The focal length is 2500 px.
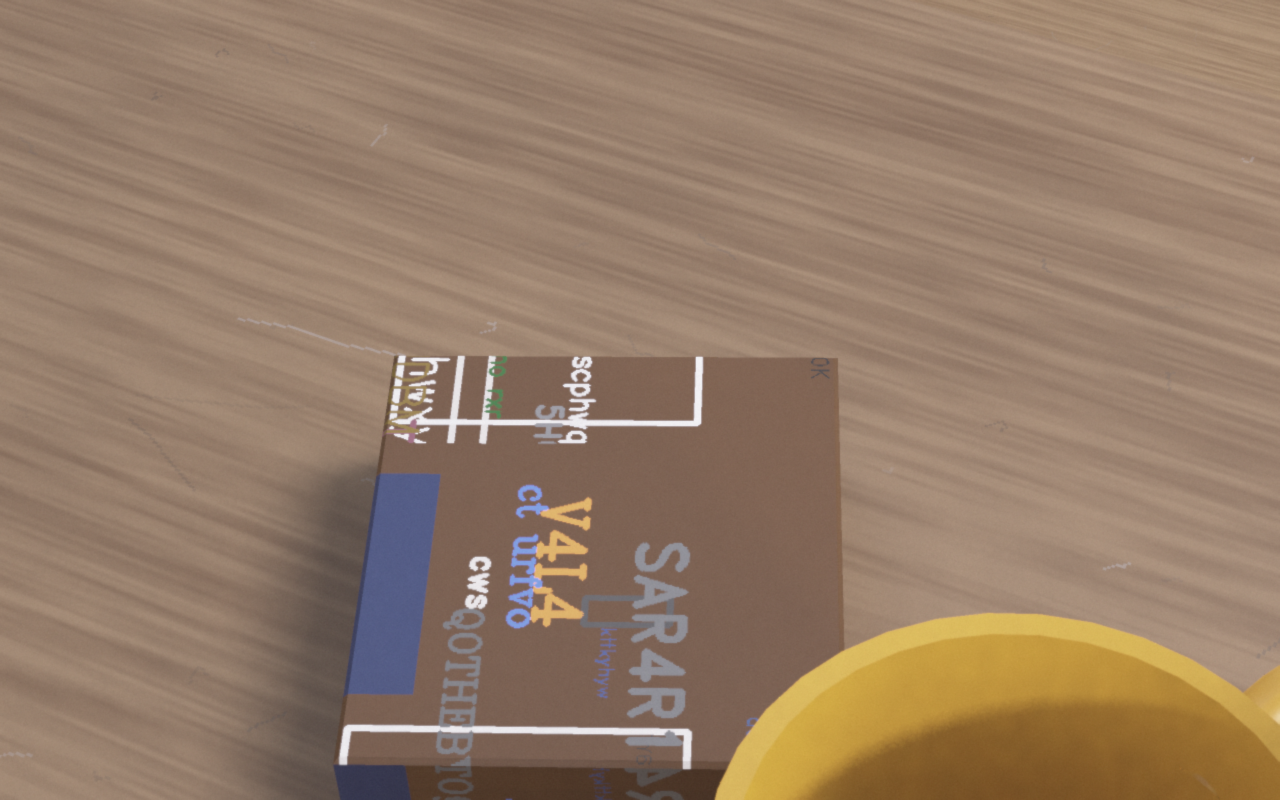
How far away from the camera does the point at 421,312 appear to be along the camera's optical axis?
17.92 inches

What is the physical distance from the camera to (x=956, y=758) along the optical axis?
29.7 centimetres

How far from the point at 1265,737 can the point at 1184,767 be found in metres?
0.017

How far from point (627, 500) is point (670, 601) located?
0.021 meters

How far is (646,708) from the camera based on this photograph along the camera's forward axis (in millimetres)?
360

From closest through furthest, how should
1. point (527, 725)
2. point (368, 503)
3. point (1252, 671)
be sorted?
point (527, 725)
point (1252, 671)
point (368, 503)

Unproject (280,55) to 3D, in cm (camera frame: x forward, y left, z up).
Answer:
(50.9, 7.3, 7.0)

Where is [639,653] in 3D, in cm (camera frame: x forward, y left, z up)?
(36.7, 0.0, -3.7)

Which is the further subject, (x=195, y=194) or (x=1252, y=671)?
(x=195, y=194)

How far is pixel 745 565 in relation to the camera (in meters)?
0.378

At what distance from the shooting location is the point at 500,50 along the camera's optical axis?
50.7 centimetres

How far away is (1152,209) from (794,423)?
107mm

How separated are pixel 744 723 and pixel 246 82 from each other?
0.673ft

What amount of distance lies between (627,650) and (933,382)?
97 millimetres

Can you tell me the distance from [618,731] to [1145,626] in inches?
3.73

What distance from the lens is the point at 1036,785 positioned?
11.84 inches

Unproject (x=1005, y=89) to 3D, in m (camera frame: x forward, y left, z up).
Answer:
(0.494, -0.072, 0.061)

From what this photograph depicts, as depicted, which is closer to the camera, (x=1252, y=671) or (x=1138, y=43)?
(x=1252, y=671)

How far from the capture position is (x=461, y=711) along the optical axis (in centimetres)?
36.1

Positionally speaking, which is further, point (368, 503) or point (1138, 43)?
point (1138, 43)

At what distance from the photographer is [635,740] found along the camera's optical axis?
35.6 cm

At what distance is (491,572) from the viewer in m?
0.379

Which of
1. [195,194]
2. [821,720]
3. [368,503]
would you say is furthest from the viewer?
[195,194]
